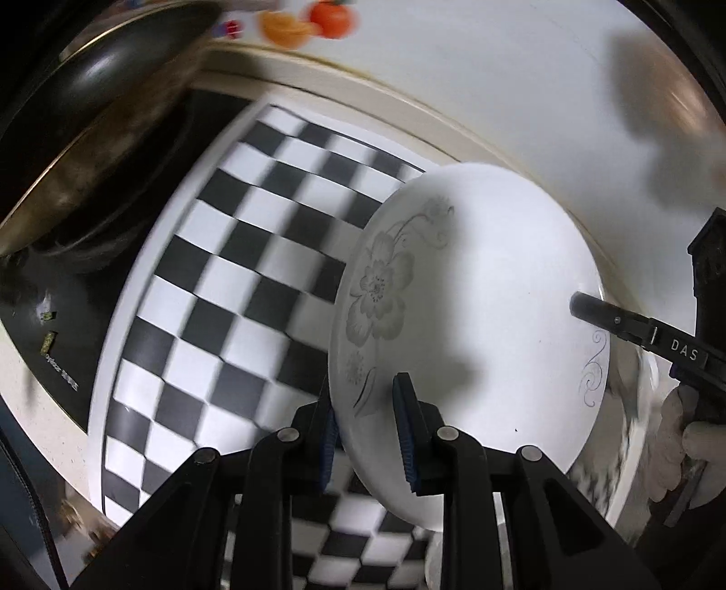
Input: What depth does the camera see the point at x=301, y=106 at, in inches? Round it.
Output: 10 in
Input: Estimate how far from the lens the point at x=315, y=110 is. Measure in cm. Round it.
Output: 26 cm
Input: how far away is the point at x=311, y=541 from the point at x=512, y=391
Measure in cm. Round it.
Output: 21 cm
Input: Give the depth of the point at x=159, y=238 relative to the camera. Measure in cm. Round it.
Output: 18 cm
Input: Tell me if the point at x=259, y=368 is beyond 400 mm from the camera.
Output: no
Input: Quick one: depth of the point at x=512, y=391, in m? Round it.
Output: 0.17 m
